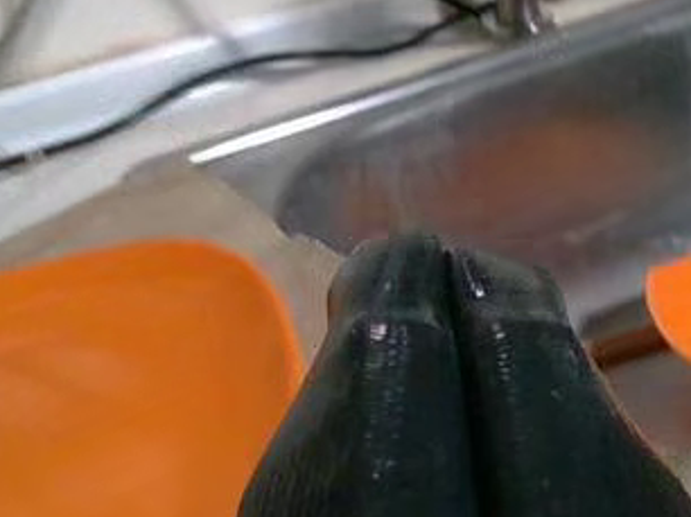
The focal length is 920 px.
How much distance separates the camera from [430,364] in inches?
2.82

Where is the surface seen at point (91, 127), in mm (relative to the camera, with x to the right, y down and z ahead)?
(-135, -69, 493)

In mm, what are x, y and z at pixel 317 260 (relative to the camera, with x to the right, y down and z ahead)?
(-10, 1, 334)

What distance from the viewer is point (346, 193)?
0.458m

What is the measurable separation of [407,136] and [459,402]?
1.380 feet

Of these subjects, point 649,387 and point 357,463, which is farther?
point 649,387

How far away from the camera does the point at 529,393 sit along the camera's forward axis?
6.9cm

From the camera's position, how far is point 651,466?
0.217 ft

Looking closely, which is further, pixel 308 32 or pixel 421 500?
pixel 308 32

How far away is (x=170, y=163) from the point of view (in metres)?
0.450

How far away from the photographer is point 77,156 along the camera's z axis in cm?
47.7

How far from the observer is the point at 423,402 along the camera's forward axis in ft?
0.221

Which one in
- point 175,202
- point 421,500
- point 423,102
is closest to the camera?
point 421,500

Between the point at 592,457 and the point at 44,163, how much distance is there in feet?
1.468

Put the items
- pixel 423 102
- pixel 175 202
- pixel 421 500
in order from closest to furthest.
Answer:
pixel 421 500 < pixel 175 202 < pixel 423 102

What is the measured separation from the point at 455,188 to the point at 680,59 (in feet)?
0.581

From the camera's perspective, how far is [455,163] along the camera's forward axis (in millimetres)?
506

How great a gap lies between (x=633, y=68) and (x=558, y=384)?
1.709 feet

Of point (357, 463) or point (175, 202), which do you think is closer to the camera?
point (357, 463)

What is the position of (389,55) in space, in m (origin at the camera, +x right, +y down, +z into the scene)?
(0.027, -0.121, 0.551)

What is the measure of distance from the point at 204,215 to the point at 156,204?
0.026 meters

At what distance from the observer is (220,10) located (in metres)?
0.527
